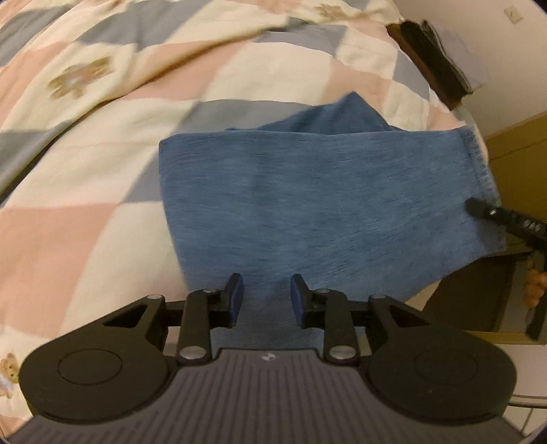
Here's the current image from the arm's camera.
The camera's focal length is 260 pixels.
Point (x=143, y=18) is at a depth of two hundred twenty-five millimetres.
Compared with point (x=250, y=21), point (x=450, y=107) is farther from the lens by one hundred seventy-five millimetres.
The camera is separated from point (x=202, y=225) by one hundred fifty-six millimetres.
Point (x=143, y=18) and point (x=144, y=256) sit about three hundred five millimetres from each other.
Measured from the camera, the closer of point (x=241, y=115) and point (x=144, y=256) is point (x=144, y=256).
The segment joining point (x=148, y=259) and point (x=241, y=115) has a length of one hundred sixty-six millimetres.
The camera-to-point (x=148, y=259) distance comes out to one hundred eighty-four millimetres.
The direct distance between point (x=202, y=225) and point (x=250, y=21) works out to three hundred nine millimetres.
